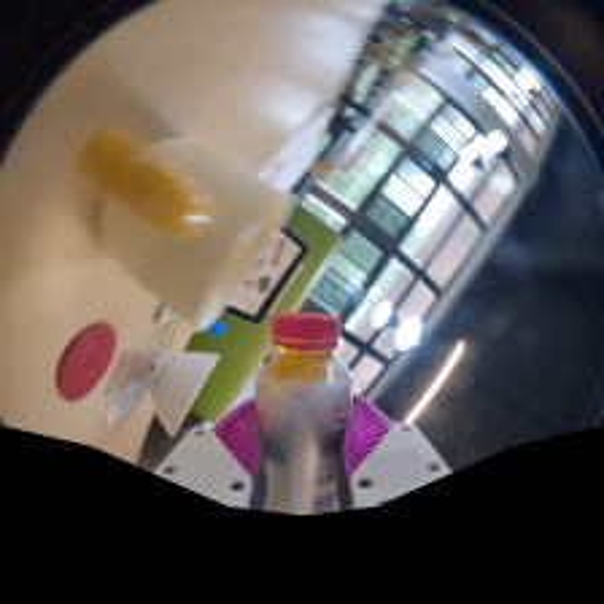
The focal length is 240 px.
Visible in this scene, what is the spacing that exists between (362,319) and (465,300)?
5.128 ft

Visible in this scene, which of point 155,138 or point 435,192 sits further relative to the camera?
point 435,192

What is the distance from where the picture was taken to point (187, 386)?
0.339 meters

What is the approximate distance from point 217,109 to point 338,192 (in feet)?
9.951

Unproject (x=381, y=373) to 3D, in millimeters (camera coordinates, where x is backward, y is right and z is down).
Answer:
(-3428, 1220, 1138)

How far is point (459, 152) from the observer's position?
2474 mm

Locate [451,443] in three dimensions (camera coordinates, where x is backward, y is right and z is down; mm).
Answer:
(-1825, 1641, 1583)

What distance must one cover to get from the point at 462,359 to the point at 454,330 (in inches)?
19.78

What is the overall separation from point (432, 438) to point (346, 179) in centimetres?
342.0

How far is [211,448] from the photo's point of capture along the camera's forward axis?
0.248 feet

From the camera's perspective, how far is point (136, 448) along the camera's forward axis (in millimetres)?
518

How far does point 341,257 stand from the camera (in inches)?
119.23

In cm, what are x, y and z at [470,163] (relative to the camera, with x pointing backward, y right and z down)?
(-171.8, 183.9, -151.4)

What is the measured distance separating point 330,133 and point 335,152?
26.3 centimetres

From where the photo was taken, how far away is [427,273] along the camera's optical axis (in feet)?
10.131

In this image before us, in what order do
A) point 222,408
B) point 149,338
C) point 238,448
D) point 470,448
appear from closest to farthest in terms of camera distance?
point 238,448, point 149,338, point 222,408, point 470,448

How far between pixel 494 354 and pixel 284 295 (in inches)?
99.88

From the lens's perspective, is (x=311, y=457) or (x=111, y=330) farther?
(x=111, y=330)

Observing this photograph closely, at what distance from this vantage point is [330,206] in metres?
2.871

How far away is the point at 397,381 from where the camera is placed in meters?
3.153

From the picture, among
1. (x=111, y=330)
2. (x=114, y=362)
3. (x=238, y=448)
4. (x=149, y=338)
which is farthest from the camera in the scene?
(x=149, y=338)

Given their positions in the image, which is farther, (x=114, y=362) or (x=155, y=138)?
(x=114, y=362)

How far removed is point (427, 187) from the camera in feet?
9.091
